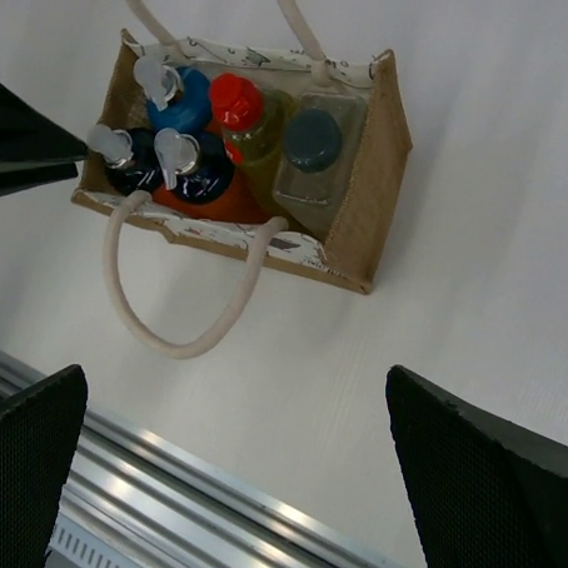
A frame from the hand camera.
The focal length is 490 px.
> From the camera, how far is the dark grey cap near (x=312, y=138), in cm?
about 28.6 cm
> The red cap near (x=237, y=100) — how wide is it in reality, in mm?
about 34 mm
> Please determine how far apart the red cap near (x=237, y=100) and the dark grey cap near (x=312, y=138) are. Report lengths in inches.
about 1.9 in
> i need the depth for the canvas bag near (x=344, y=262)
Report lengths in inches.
about 13.2 in
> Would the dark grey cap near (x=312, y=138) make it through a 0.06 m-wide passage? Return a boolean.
true
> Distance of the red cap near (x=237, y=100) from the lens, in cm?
about 28.1 cm
